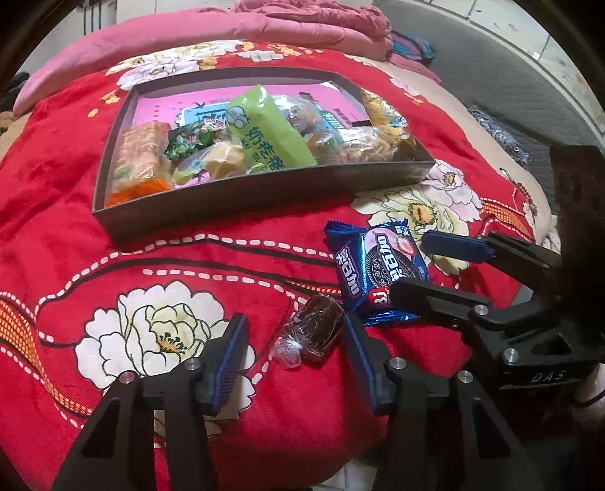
Let me know the depth of the tray near (261, 192). (Unit: centimeters) Format: JSON
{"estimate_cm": 14.8}
Judge whether the point at (145, 191) lies more than 5 cm away from the camera. Format: JSON
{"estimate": true}
From the camera's point of view, is the brown wrapped candy near (315, 326) more than 5 cm away? Format: JSON
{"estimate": true}
For the log: distance between the tray near (261, 192) and the brown wrapped candy near (315, 326)? (Unit: centimeters) Format: JSON
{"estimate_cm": 9.1}
Which one is more distant from the lens: the point at (256, 358) or the point at (205, 133)? Format: JSON
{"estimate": "point at (205, 133)"}
Find the distance between the point at (223, 136) and the camera. (Unit: centimeters) Format: JSON
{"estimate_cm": 15.4}
